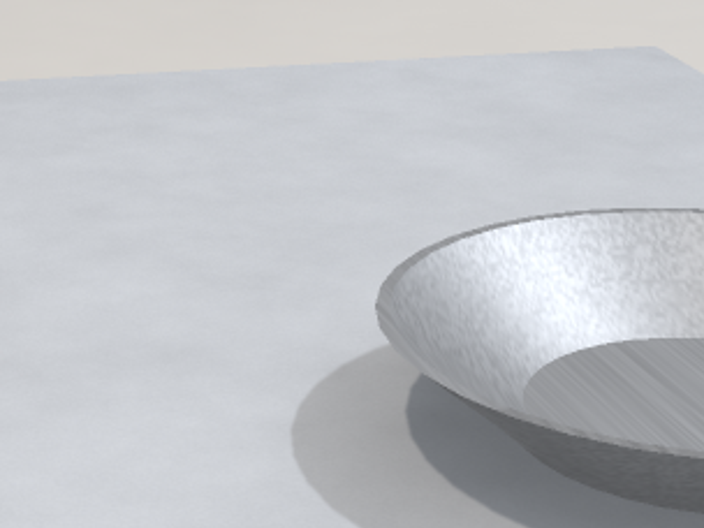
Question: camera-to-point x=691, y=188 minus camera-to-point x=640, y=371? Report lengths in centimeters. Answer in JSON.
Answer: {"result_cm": 14.1}

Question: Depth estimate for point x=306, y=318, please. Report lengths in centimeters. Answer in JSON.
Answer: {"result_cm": 51.7}

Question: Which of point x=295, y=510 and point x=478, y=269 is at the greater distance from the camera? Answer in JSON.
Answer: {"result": "point x=478, y=269"}

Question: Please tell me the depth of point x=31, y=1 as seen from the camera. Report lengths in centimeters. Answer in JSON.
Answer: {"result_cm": 82.5}

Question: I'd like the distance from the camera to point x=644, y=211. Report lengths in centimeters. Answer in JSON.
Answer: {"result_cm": 52.0}

